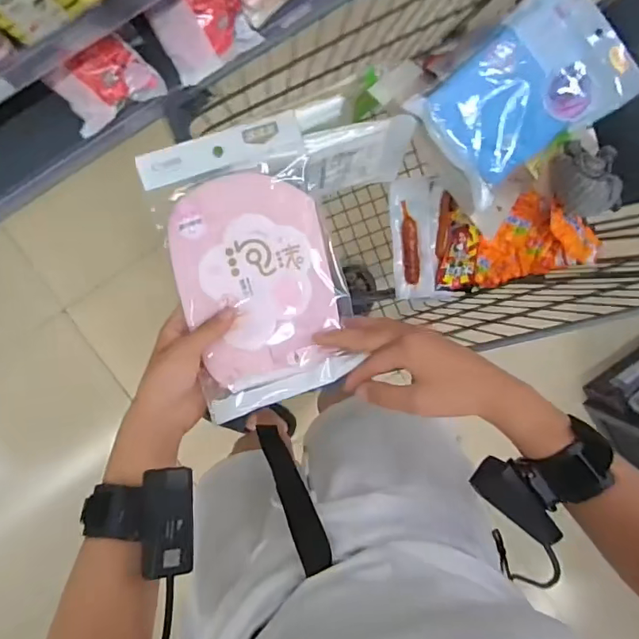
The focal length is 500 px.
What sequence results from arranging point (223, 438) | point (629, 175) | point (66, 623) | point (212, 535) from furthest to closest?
point (223, 438) > point (629, 175) > point (212, 535) > point (66, 623)

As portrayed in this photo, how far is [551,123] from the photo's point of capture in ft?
2.125

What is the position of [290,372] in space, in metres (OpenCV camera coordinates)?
(-0.024, 0.044, 0.414)

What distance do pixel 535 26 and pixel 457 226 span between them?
286 millimetres

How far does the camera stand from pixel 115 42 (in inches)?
37.14

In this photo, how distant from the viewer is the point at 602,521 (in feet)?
1.148

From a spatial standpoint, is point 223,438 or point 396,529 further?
point 223,438

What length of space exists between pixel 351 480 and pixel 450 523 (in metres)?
0.100

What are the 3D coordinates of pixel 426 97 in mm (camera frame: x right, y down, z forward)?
(138, -286, 640)

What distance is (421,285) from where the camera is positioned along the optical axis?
0.821 m

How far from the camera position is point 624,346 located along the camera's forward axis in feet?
4.458

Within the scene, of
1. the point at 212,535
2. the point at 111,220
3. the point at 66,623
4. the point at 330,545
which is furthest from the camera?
the point at 111,220

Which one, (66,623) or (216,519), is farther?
(216,519)

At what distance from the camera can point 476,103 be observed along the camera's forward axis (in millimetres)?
630

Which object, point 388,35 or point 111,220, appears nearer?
point 388,35

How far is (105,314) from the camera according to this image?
1349 millimetres

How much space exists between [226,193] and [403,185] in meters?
0.468

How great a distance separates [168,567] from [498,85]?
0.628m

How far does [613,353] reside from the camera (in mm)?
1385

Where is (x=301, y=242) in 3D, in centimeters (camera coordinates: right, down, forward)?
(-1.5, -6.4, 41.7)

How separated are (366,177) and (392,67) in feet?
0.508

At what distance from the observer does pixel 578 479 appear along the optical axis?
0.350 metres

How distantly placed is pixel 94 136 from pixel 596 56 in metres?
0.892
